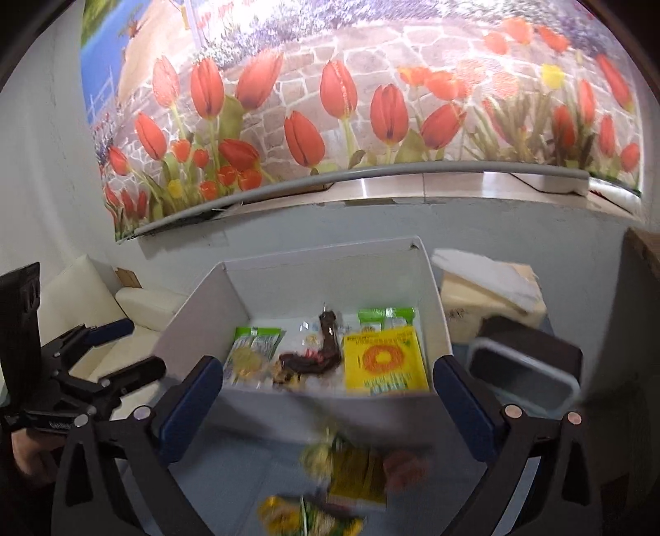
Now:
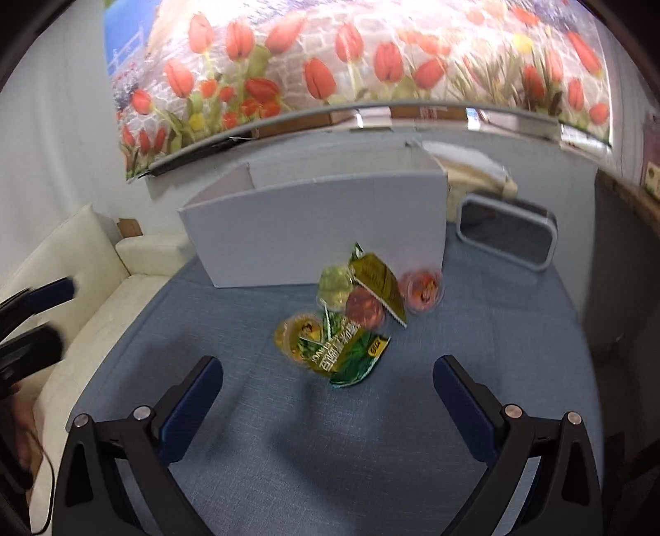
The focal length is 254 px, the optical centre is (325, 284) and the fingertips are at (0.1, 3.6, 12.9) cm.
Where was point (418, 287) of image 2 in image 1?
[401, 480]
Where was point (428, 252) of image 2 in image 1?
[422, 434]
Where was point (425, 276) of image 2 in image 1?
[410, 472]
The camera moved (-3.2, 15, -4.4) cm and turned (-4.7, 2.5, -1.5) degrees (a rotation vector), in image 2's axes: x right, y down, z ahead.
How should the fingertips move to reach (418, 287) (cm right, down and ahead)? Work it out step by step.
In image 1: (401, 480)
Lens distortion: too large to triangulate
Depth: about 21.9 cm
Right of the camera: about 8.4 cm
Down from the camera: about 0.2 cm
Offset = (right, down, depth) - fingertips = (8.4, 0.2, 21.9) - (0.1, 3.6, 12.9) = (8.3, -3.4, 9.0) cm
If I closed now, would that point be between the fingertips? no
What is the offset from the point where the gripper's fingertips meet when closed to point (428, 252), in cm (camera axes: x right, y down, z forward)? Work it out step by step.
In image 1: (422, 434)
Lens distortion: too large to triangulate
Depth: about 24.0 cm
Right of the camera: about 10.5 cm
Down from the camera: about -3.3 cm
Offset = (right, down, depth) - fingertips = (10.5, -3.3, 24.0) - (0.1, 3.6, 12.9) = (10.4, -6.9, 11.1) cm
If I closed now, would that point be between the fingertips? no
